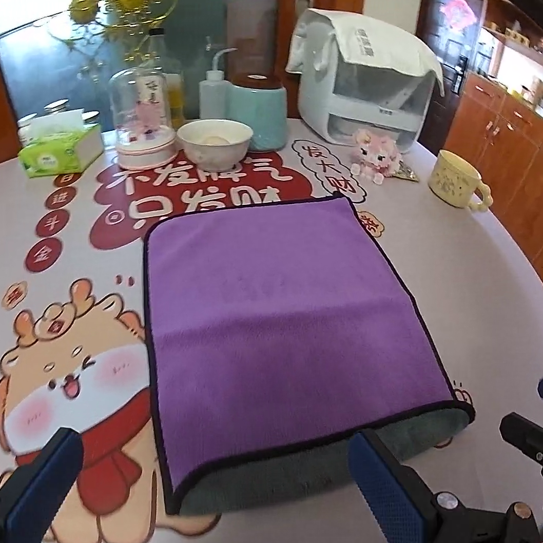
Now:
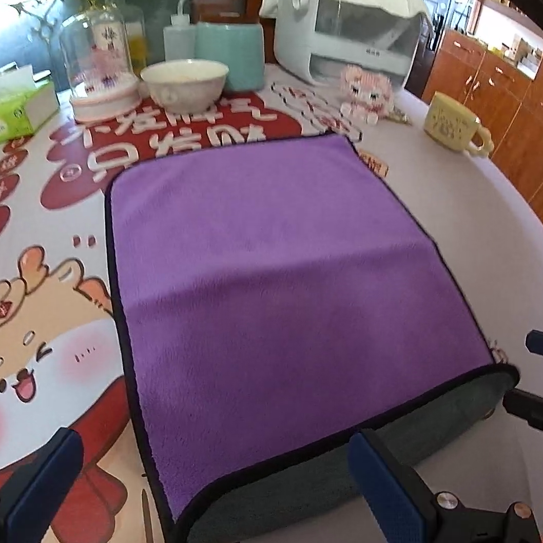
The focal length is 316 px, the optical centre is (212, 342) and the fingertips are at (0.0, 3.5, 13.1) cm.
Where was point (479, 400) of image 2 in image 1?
[432, 430]
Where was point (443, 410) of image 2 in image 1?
[397, 435]
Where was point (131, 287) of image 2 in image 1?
[159, 322]
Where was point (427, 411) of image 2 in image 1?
[383, 433]
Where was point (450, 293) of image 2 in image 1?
[419, 341]
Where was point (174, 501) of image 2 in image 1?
[176, 478]
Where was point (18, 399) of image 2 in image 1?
[65, 396]
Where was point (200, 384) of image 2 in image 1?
[204, 397]
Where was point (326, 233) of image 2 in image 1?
[318, 287]
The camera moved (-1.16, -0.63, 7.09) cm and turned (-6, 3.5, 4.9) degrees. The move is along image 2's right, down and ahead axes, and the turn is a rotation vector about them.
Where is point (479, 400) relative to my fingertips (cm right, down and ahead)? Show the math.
In image 1: (432, 430)
Lens distortion: too large to triangulate
Depth ≈ 17.1 cm
Right of the camera ≈ 20.1 cm
Down from the camera ≈ 4.4 cm
From the fingertips = (right, down, depth) - fingertips = (20.1, 4.4, 17.1) - (0.0, 3.5, 13.1) = (20.1, 0.9, 4.0) cm
Between the fingers? no
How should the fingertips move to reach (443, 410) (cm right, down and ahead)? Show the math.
In image 1: (397, 435)
Lens distortion: too large to triangulate
Depth ≈ 17.0 cm
Right of the camera ≈ 15.9 cm
Down from the camera ≈ 4.7 cm
From the fingertips = (right, down, depth) - fingertips = (15.9, 4.7, 17.0) - (0.0, 3.5, 13.1) = (15.9, 1.2, 3.9) cm
Between the fingers? no
